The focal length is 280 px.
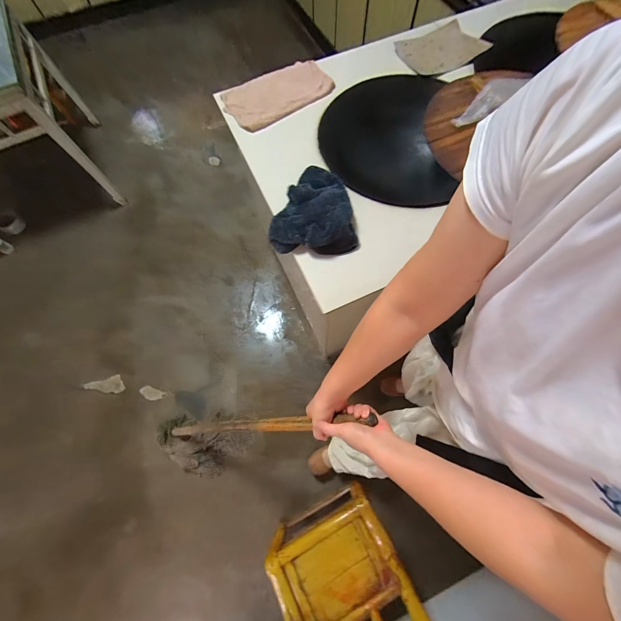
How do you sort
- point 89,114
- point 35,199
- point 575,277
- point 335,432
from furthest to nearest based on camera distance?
point 89,114 → point 35,199 → point 335,432 → point 575,277

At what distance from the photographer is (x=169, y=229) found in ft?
5.617

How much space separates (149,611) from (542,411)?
1.611 meters

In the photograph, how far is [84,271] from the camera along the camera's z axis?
1.722 meters

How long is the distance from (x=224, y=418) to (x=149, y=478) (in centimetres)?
39.8

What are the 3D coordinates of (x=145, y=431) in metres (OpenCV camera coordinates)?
(-0.741, 0.545, 1.267)

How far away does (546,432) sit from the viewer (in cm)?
24.0

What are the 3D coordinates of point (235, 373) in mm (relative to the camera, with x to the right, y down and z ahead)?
(-363, 306, 1359)

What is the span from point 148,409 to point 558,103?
1555mm

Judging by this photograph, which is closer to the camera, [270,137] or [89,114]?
[270,137]

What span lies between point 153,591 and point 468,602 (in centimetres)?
118.3

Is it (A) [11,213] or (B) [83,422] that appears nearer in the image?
(B) [83,422]

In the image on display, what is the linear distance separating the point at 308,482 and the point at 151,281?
4.203ft

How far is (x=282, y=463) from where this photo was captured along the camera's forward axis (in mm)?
1223

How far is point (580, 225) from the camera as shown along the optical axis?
18.4 cm

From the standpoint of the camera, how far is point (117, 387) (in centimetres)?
133.5

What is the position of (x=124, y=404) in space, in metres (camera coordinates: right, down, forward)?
(-0.858, 0.434, 1.300)

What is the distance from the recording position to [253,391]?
1.319 meters

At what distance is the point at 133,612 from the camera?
1.104m

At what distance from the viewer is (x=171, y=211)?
1658mm

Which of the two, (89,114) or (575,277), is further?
(89,114)

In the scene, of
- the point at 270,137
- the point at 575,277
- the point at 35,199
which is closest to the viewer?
the point at 575,277

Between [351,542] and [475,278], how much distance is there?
0.952m
